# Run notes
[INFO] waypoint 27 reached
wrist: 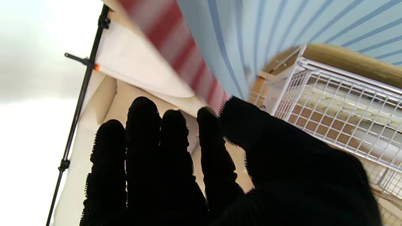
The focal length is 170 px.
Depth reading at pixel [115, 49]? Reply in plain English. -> In this image, the depth of pixel [115, 49] is roughly 59.0 cm.
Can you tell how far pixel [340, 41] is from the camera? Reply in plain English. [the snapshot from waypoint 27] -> The camera's distance to pixel [340, 41] comes out to 17.4 cm.
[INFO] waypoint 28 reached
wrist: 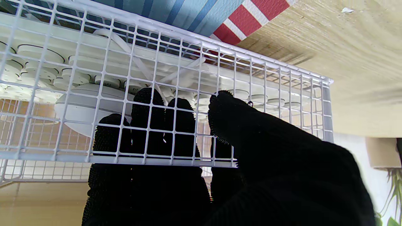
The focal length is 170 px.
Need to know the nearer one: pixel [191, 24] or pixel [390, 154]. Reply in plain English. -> Of pixel [191, 24] and pixel [390, 154], the shallower in depth is pixel [191, 24].
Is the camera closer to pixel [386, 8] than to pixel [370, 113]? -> Yes.
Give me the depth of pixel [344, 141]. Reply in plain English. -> Pixel [344, 141] has a depth from the camera of 69.9 cm.
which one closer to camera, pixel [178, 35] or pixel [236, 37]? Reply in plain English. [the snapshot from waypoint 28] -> Checking pixel [178, 35] against pixel [236, 37], the one with less depth is pixel [178, 35].
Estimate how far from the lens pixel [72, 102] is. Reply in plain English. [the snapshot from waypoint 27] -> Seen from the camera, pixel [72, 102] lies at a depth of 63.2 cm.
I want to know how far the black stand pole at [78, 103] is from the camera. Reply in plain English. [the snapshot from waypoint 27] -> The depth of the black stand pole at [78, 103] is 63.8 cm.
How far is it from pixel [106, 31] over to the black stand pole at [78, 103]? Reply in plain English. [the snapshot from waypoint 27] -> Pixel [106, 31] and the black stand pole at [78, 103] are 28.1 cm apart.
